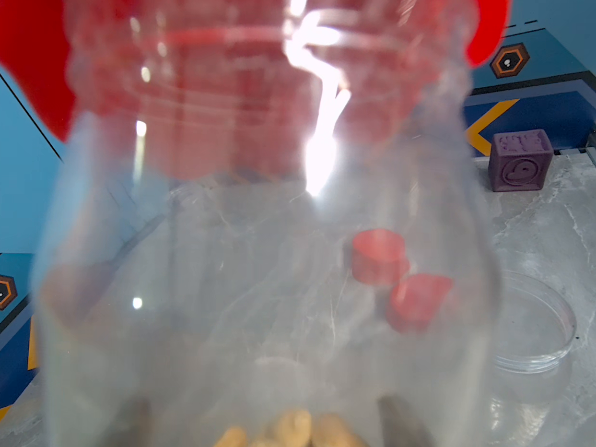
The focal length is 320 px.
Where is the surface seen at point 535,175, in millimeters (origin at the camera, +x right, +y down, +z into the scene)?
(306, -57, 455)

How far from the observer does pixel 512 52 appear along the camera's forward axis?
0.517 metres

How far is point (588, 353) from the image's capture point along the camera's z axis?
0.304 m

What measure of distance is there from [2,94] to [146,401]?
43.4cm

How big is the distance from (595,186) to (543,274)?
16.7 centimetres

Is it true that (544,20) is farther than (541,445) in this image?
Yes

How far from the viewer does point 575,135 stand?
0.566 m

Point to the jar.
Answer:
[265,280]

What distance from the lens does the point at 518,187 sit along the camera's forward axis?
0.470m

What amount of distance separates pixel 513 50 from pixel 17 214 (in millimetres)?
747

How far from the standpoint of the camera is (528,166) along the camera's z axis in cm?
45.0

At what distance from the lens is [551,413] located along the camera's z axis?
275 millimetres

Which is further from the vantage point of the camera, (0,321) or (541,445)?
(0,321)

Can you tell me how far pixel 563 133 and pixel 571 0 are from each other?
18.2 centimetres

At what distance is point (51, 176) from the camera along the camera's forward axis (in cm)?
46.3

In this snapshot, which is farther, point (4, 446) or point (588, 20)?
point (588, 20)

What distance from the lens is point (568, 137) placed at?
570 millimetres

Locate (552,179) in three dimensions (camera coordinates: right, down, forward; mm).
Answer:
(343, -55, 476)
